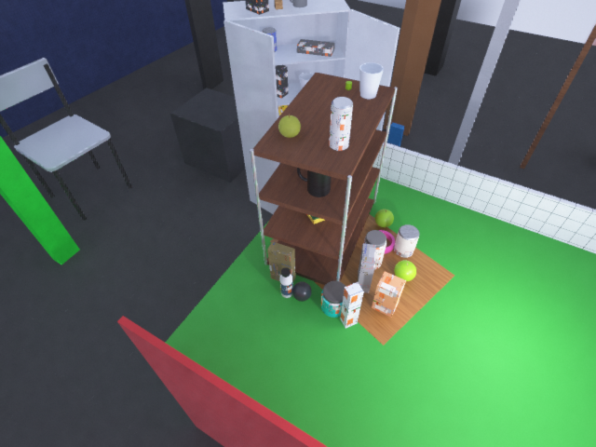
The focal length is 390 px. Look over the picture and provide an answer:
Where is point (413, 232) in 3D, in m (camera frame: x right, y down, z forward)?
(0.416, 0.032, 1.401)

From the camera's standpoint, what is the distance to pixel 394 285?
121.7 centimetres

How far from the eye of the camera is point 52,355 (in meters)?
2.01

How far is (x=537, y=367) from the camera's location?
118.5cm

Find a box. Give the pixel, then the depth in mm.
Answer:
(387, 293), 1221 mm

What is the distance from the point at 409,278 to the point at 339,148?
573mm

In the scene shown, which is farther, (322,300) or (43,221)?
(43,221)

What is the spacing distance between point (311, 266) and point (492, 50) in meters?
1.85

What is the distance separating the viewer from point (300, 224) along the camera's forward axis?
1.33 m

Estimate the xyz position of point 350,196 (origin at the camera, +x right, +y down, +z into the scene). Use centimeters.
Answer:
(15.8, -8.3, 117.7)

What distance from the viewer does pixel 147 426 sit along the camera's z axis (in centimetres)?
178.3

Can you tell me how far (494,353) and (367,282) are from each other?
440 mm

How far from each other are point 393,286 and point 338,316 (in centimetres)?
21.3

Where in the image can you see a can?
(406, 240)

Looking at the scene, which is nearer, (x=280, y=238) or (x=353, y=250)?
(x=280, y=238)

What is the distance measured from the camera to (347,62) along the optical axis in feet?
6.87

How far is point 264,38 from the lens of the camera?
1743 millimetres

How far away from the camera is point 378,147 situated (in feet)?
4.37
